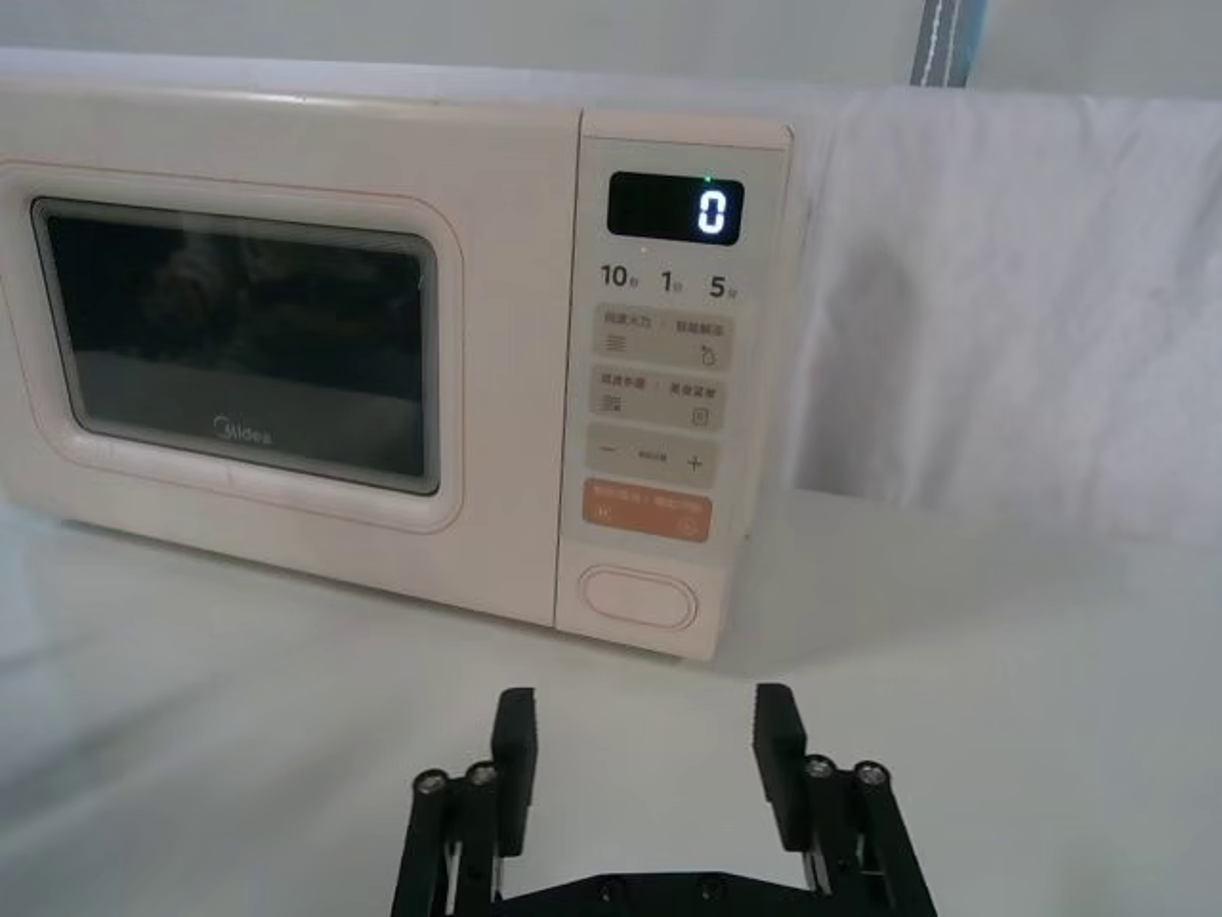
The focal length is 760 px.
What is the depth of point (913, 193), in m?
0.581
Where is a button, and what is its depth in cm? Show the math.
Location: (642, 597)
Opposite edges: (578, 586), (698, 608)
Apparent size = sqrt((698 - 578)^2 + (608 - 586)^2) = 122 px
Real size: about 5.9 cm
Distance from the camera = focal length * real size / apparent size = 760 * 5.9 / 122 = 36.8 cm
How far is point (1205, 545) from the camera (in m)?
0.612
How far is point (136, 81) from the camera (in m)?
0.330
